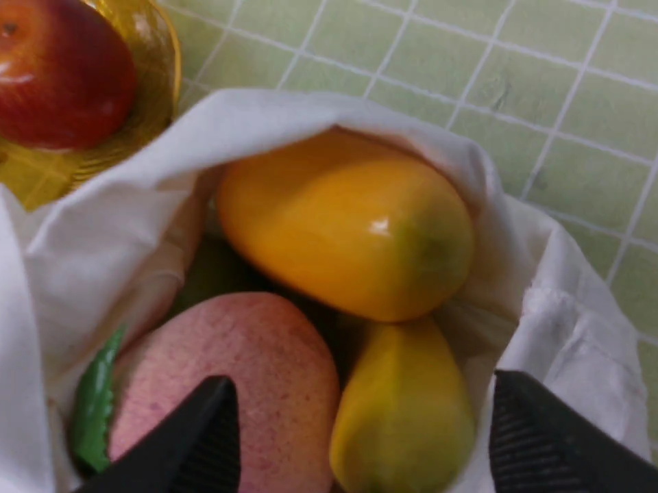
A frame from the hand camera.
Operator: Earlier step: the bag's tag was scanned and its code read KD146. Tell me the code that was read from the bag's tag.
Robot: The code read from the bag's tag was KD146.
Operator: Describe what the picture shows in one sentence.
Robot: Two dark gripper fingertips are over an open white cloth bag holding orange, pink and yellow fruit, with a red fruit in an amber dish nearby on a green surface with pale grid lines.
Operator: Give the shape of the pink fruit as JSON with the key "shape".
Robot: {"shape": "round"}
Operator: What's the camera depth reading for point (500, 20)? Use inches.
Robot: roughly 12.6 inches
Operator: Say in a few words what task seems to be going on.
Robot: Moving fruit into or out of a bag
